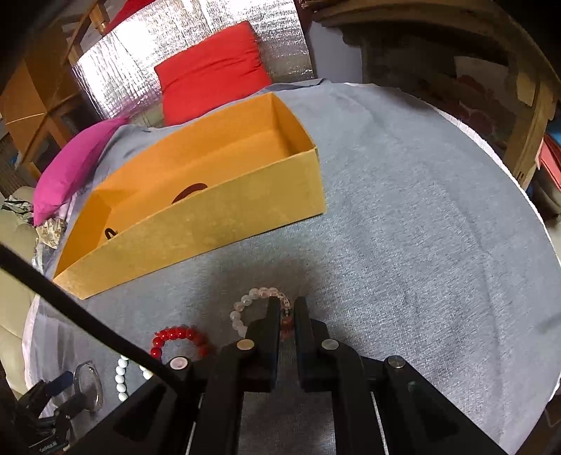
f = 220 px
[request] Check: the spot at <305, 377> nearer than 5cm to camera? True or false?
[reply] False
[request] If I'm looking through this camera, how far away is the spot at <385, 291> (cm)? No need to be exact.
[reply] I'd estimate 13cm.
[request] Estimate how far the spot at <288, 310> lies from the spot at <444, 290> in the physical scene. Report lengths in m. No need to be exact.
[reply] About 0.11m, straight-line.
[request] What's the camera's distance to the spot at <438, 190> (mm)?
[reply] I'd estimate 163mm.
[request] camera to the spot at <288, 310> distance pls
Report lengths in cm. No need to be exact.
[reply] The spot at <288, 310> sits about 14cm away.
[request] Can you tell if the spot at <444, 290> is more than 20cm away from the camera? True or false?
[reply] False
